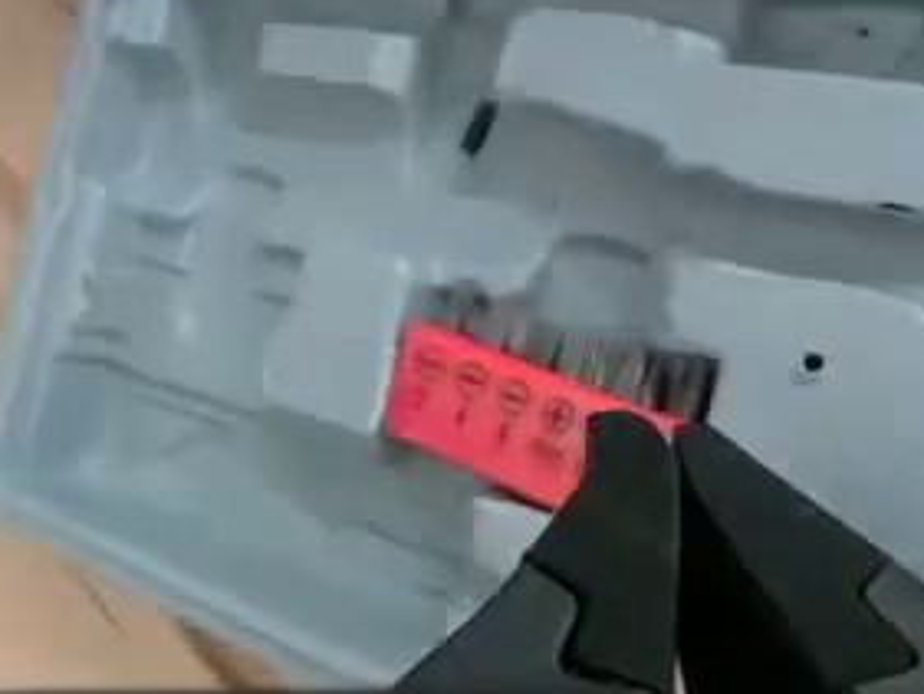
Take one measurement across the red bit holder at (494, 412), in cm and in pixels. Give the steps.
Physical size ≈ 1.7 cm
Edges: (502, 484), (544, 374)
Apparent size = √((544 - 502)² + (484 - 374)²) = 118 px
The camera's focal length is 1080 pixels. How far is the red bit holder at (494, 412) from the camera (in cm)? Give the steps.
Distance = focal length · physical size / apparent size = 1080 · 1.7 / 118 = 15.6 cm
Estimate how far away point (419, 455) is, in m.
0.166
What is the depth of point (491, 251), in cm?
16.5
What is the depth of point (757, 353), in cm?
13.6
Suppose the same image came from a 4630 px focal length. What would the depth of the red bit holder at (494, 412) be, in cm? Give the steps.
Distance = focal length · physical size / apparent size = 4630 · 1.7 / 118 = 66.7 cm
